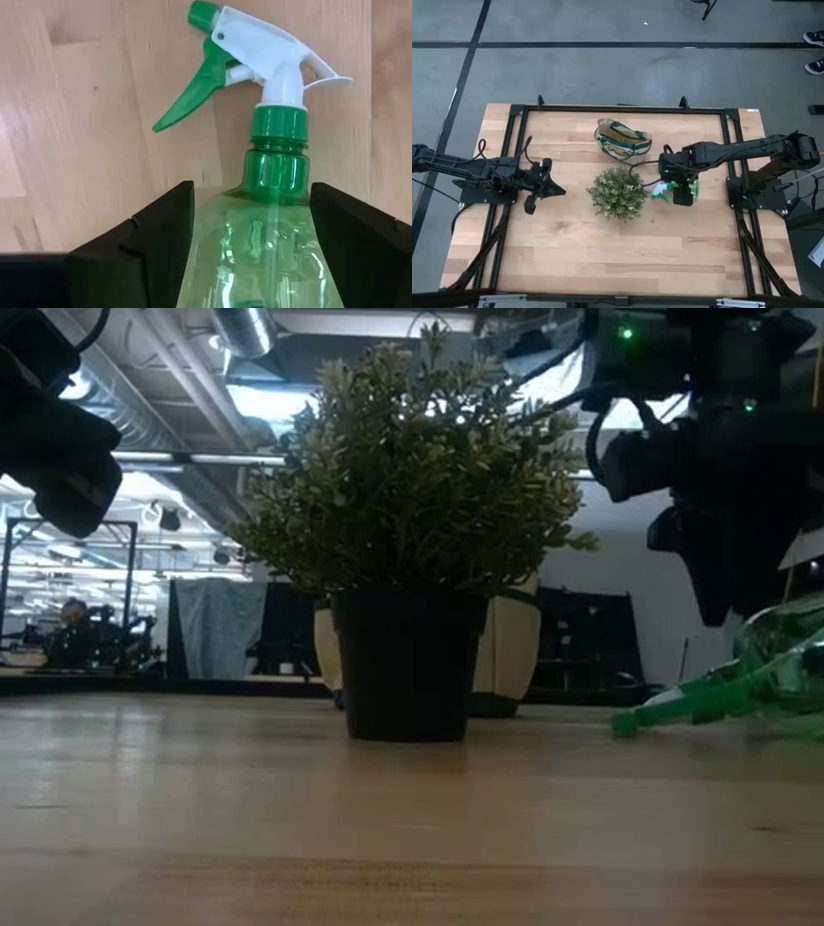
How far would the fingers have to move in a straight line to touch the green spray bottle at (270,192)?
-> 1.4 cm
